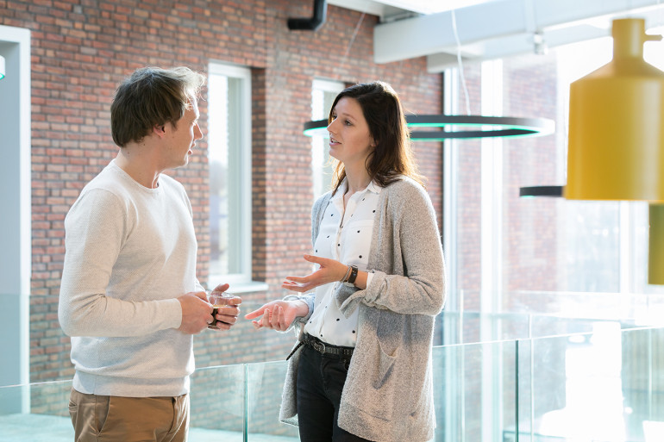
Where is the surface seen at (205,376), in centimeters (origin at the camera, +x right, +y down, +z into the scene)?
(-45, 55, 268)

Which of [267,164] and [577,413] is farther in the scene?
[267,164]

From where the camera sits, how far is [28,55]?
682 cm

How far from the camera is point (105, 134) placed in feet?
24.6

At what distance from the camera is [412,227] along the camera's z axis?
1.86m

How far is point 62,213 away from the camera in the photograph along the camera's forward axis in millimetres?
7145

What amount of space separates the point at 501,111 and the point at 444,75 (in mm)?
1016

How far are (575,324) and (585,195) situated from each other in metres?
5.04

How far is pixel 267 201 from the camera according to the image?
28.8 ft

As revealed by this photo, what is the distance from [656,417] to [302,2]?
21.9 feet

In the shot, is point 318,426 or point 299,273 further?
point 299,273

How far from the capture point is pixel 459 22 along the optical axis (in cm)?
884

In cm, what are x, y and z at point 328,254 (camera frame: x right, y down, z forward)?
(-1, 9, 205)

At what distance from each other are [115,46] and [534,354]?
5535 mm

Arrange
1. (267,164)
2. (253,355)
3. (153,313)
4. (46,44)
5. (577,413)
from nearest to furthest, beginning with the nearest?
(153,313)
(577,413)
(253,355)
(46,44)
(267,164)

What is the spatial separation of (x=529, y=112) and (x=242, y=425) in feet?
27.9

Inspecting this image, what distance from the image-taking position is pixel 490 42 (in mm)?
10102

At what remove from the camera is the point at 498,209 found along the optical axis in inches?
425

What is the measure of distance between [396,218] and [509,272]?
9.10 m

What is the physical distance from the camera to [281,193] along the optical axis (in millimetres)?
8969

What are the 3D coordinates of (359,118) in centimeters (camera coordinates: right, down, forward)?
(7, -27, 203)

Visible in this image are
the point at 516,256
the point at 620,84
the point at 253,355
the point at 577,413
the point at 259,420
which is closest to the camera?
the point at 620,84

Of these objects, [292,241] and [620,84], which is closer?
[620,84]
